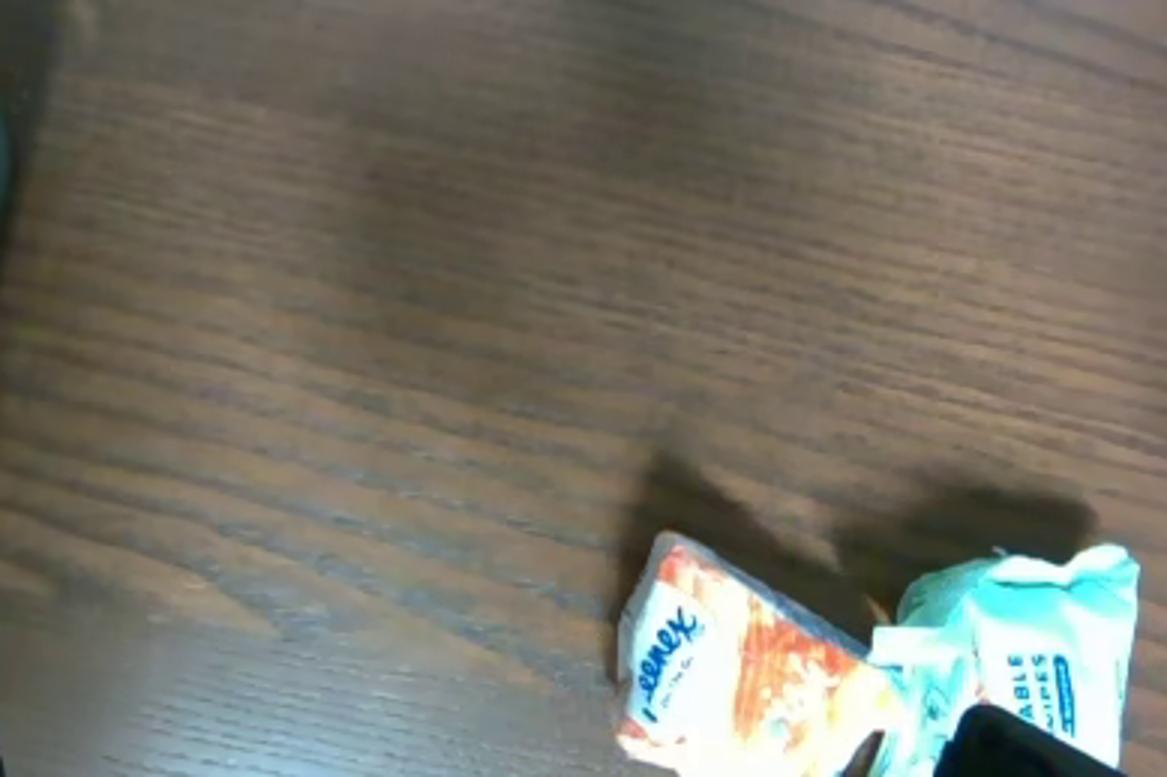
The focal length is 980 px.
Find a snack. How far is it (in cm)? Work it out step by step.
Location: (754, 694)
Edges: (621, 627), (847, 764)
Span in pixels = sqrt((847 - 621)^2 + (764 - 627)^2) = 264 px
True span ≈ 5.8 cm
Distance = focal length * true span / span in pixels = 980 * 5.8 / 264 = 21.5 cm
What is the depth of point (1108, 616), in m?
0.227
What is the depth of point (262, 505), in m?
0.259
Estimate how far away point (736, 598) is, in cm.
22.3
